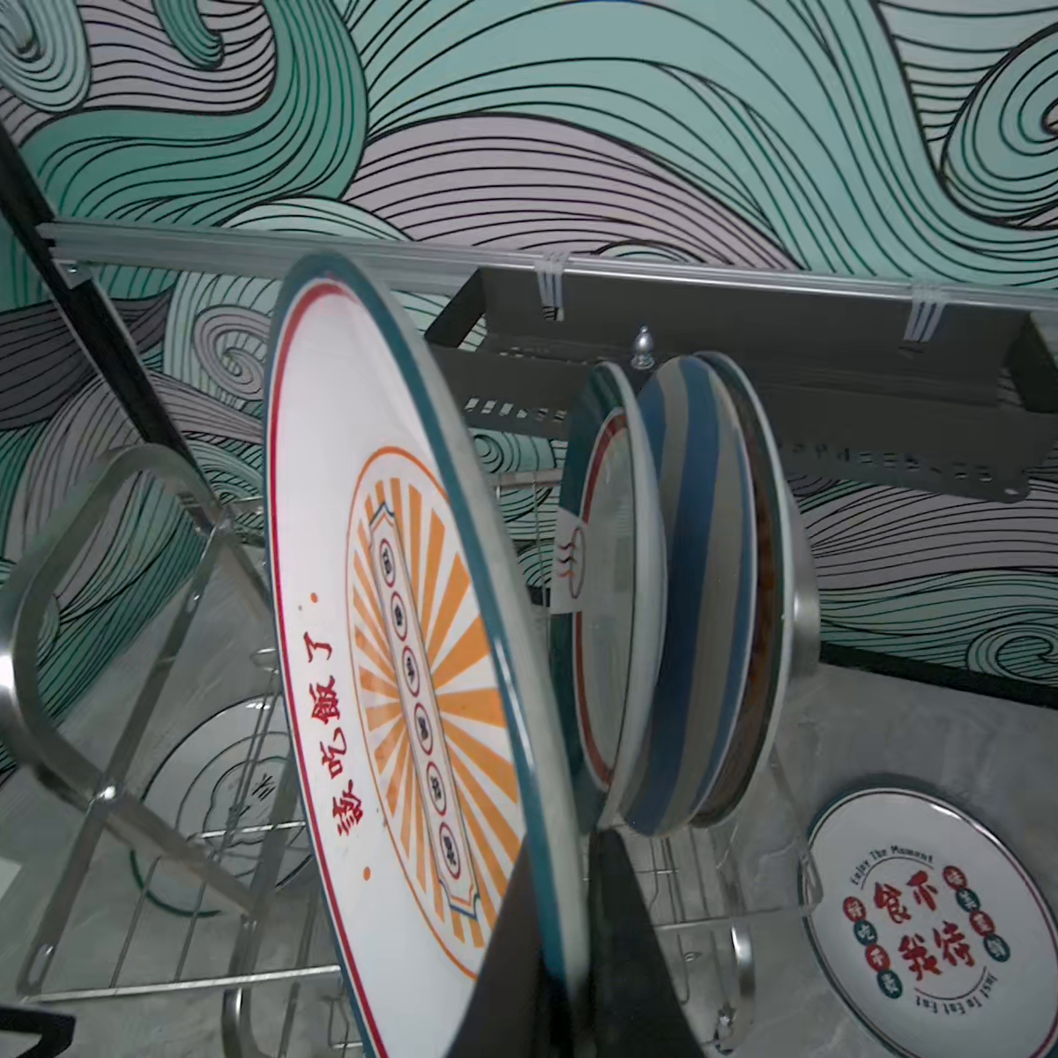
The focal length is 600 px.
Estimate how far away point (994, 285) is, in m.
0.430
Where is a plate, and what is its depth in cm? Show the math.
Pixel: (936, 942)
Edge pixels: (807, 922), (1054, 922)
Span in pixels = 1054 - 807 = 247 px
Actual span ≈ 19.3 cm
Depth = focal length × actual span / span in pixels = 600 × 19.3 / 247 = 46.9 cm
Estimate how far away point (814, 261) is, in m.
0.454
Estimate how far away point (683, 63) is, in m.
0.396
